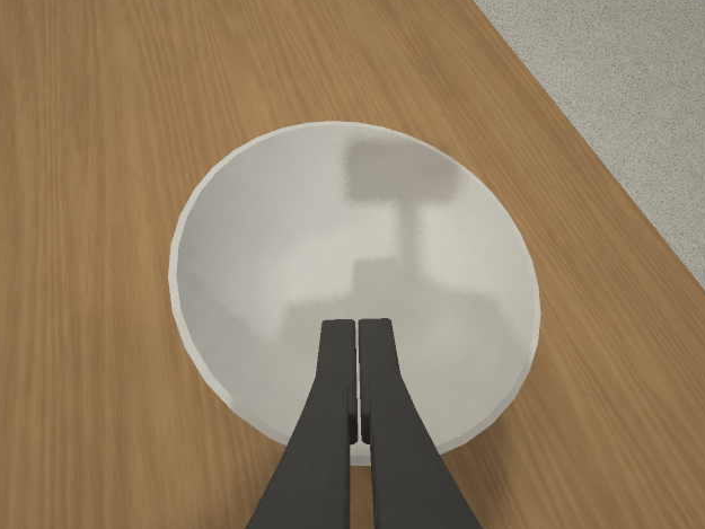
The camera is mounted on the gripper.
Would you say the spot at pixel x=341, y=294 lies more than 40 cm from where the camera is? Return a boolean.
false
What distance is the bowl at x=354, y=257 from the camera at, in centimeters?
20.2 cm
Estimate the true distance between the spot at pixel x=627, y=227 and the spot at pixel x=253, y=400. Use centimeters.
29.8 cm
For this image, is the spot at pixel x=496, y=206 less than 12 cm away from the camera? Return a boolean.
false
What's the distance to the spot at pixel x=491, y=246 from the camera position, in centimeters?
19.3 cm
depth of the spot at pixel x=253, y=400
Use centimeters.
12.9 cm
